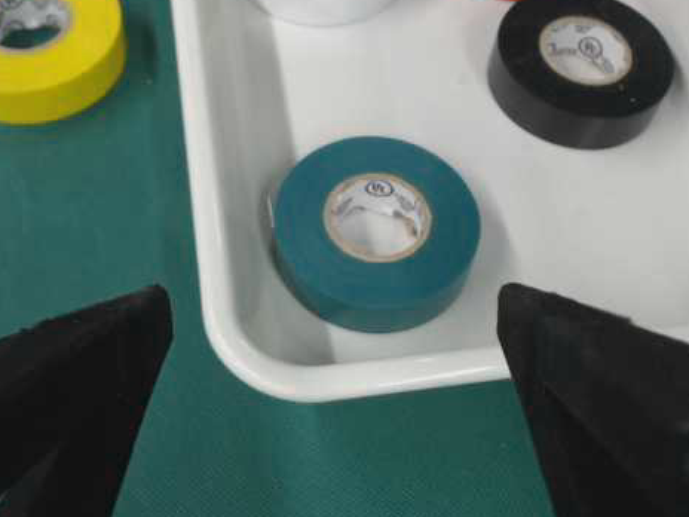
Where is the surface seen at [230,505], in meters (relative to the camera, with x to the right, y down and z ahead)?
(-0.035, 0.076, 0.294)

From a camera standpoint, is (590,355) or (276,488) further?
(276,488)

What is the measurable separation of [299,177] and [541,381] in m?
0.22

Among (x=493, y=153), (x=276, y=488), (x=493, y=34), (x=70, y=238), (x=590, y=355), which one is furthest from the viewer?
(x=493, y=34)

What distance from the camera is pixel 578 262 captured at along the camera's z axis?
35.1 cm

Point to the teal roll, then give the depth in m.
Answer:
(376, 232), 0.350 m

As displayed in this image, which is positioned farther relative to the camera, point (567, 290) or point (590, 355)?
point (567, 290)

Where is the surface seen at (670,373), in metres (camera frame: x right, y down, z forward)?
(0.035, 0.012, 0.103)

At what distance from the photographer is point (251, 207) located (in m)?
0.35

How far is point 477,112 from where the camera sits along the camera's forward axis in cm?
38.7

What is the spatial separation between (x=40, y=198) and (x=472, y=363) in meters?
0.17

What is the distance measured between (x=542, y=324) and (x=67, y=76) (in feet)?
0.92

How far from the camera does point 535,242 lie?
354 millimetres

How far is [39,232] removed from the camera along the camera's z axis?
34.4 cm

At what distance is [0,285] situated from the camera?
0.33 meters

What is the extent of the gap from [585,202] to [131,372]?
0.26m

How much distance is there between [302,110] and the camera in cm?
38.1

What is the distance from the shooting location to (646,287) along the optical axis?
0.35 metres
